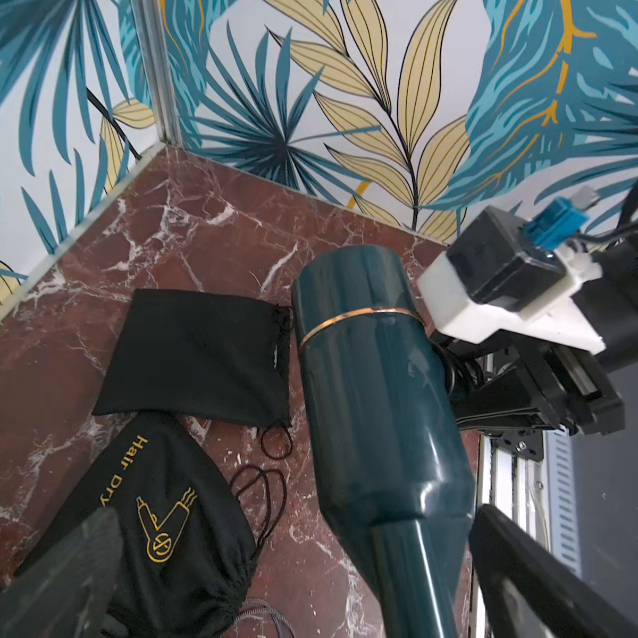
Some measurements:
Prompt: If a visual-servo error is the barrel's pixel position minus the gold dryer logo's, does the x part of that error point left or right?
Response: Right.

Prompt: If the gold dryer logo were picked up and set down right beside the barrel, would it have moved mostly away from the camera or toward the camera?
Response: Toward the camera.

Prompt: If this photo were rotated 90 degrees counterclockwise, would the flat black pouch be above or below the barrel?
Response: Below.

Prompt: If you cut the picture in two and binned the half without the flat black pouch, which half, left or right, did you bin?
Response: Right.

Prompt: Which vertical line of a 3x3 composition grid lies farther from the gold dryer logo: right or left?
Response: Right.

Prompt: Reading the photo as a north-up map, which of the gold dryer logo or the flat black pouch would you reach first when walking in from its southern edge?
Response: The gold dryer logo.

